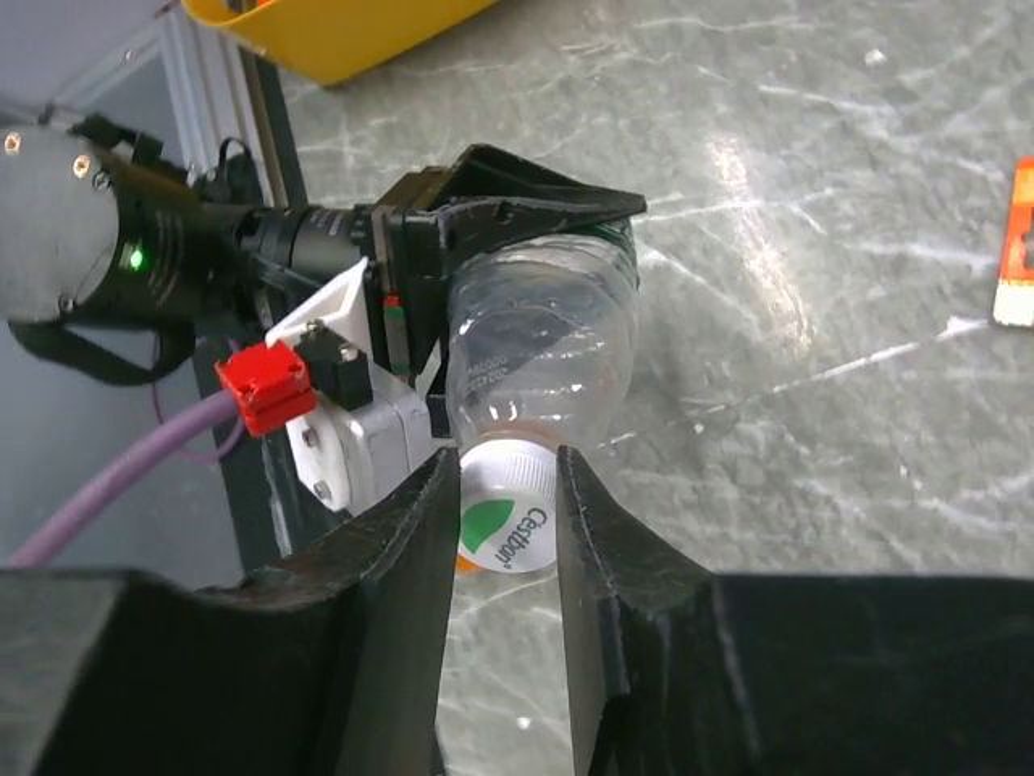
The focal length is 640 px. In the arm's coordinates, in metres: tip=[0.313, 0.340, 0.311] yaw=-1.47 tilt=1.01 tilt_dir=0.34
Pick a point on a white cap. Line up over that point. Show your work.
White cap: at (508, 485)
Where the gripper would land: (506, 463)
Error right in the picture ~ 0.000 m
Error up in the picture ~ -0.005 m
Picture right, in the arm's axes = (cos(yaw), sin(yaw)) = (cos(-1.47), sin(-1.47)) = (0.101, -0.995)
Picture up, in the arm's axes = (-sin(yaw), cos(yaw)) = (0.995, 0.101)
Move = error right * picture right + error up * picture up = 0.000 * (0.101, -0.995) + (-0.005) * (0.995, 0.101) = (-0.005, -0.001) m
Target = tip + move = (0.313, 0.340) + (-0.005, -0.001) = (0.308, 0.339) m
Length of the move = sqrt((-0.005)**2 + (-0.001)**2) = 0.005 m
Lined up already (within 0.02 m)? 0.005 < 0.02, so yes
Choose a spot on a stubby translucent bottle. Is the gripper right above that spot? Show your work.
Stubby translucent bottle: at (540, 307)
Where the gripper would land: (506, 463)
Error right in the picture ~ -0.008 m (measured in the arm's xy plane; from this camera angle, the point appears right of the landing spot)
Error up in the picture ~ 0.046 m
Picture right, in the arm's axes = (cos(yaw), sin(yaw)) = (cos(-1.47), sin(-1.47)) = (0.101, -0.995)
Picture up, in the arm's axes = (-sin(yaw), cos(yaw)) = (0.995, 0.101)
Move = error right * picture right + error up * picture up = -0.008 * (0.101, -0.995) + 0.046 * (0.995, 0.101) = (0.045, 0.013) m
Target = tip + move = (0.313, 0.340) + (0.045, 0.013) = (0.358, 0.353) m
Length of the move = sqrt(0.045**2 + 0.013**2) = 0.047 m
Lined up (within 0.02 m)? 0.047 >= 0.02, so no
